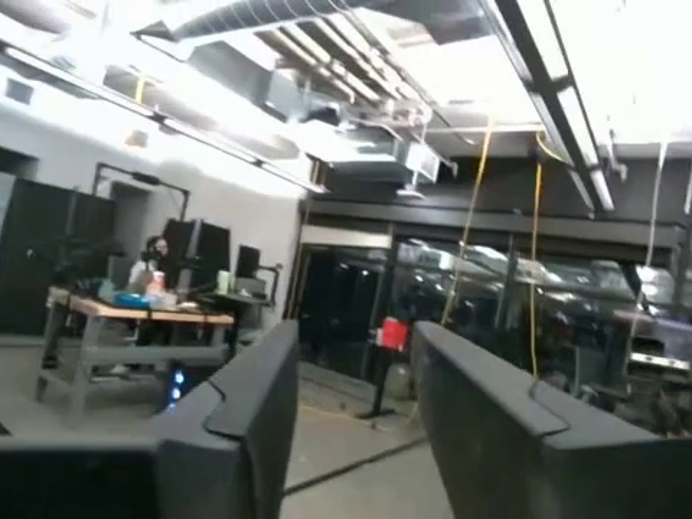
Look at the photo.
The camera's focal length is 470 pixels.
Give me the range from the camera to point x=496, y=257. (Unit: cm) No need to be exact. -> 466 cm
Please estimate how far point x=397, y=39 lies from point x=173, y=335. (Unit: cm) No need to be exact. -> 270 cm
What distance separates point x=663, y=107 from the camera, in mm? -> 3320 mm
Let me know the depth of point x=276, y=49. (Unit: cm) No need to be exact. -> 349 cm
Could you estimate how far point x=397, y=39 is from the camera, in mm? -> 3188 mm
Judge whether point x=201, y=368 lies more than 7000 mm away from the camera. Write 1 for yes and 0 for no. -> 0
